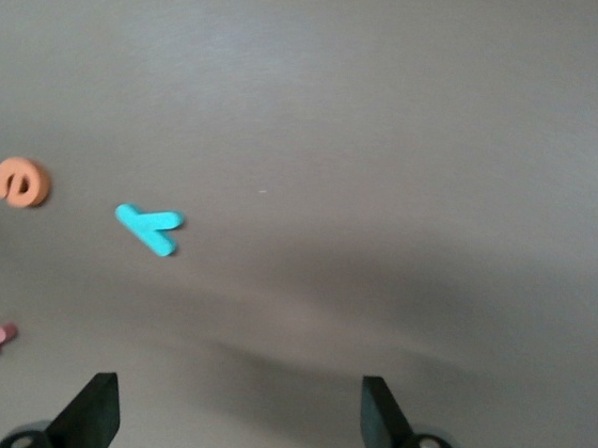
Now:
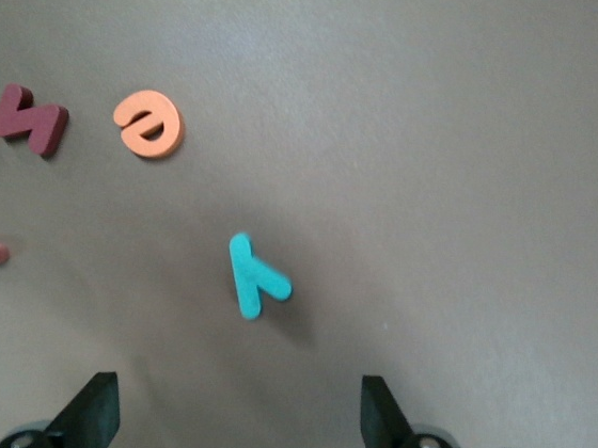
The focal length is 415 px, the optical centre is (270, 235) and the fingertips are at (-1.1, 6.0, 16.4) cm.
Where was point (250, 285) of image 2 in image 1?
[149, 233]
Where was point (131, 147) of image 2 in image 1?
[21, 204]
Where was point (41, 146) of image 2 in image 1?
out of view
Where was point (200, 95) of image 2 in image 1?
[35, 139]
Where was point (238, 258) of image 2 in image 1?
[130, 222]
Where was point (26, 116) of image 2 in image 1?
out of view
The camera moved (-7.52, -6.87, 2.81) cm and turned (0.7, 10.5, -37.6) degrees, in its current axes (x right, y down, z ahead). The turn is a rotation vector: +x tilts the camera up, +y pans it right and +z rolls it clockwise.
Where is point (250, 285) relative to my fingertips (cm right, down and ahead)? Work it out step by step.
In image 1: (149, 233)
Lens distortion: small
With the camera's turn undone = (149, 233) rotated by (-0.7, -10.5, 37.6) degrees = (94, 134)
Disparity in x = 94 - 250 = -156 px
Pixels from centre = 94 - 270 = -176 px
Depth = (focal length · move right - pixels from centre · move ahead) / disparity = (415 · (-7.52) - (-176) · 2.81) / (-156) = (-3120.8 - (-494.56)) / (-156) = -2626.24 / (-156) = 16.8 cm
Right of the camera = (x - centre x) · depth / focal length = (250 - 270) · 16.8 / 415 = -0.8 cm
Down from the camera = (y - centre y) · depth / focal length = (285 - 235) · 16.8 / 415 = 2.0 cm
From the fingertips = (right, down, depth) - fingertips = (-0.8, 2.0, 16.8) - (-1.1, 6.0, 16.4) = (0.3, -4.0, 0.4) cm
Would the fingertips close on that exact spot? no
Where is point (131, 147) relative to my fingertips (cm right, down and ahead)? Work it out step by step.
In image 1: (21, 204)
Lens distortion: small
With the camera's turn undone = (21, 204) rotated by (-0.7, -10.5, 37.6) degrees = (-7, 16)
Disparity in x = -7 - 131 = -138 px
Pixels from centre = -7 - 270 = -277 px
Depth = (focal length · move right - pixels from centre · move ahead) / disparity = (415 · (-7.52) - (-277) · 2.81) / (-138) = (-3120.8 - (-778.37)) / (-138) = -2342.43 / (-138) = 17.0 cm
Right of the camera = (x - centre x) · depth / focal length = (131 - 270) · 17.0 / 415 = -5.7 cm
Down from the camera = (y - centre y) · depth / focal length = (147 - 235) · 17.0 / 415 = -3.6 cm
From the fingertips = (right, down, depth) - fingertips = (-5.7, -3.6, 17.0) - (-1.1, 6.0, 16.4) = (-4.6, -9.6, 0.6) cm
Would the fingertips close on that exact spot? no
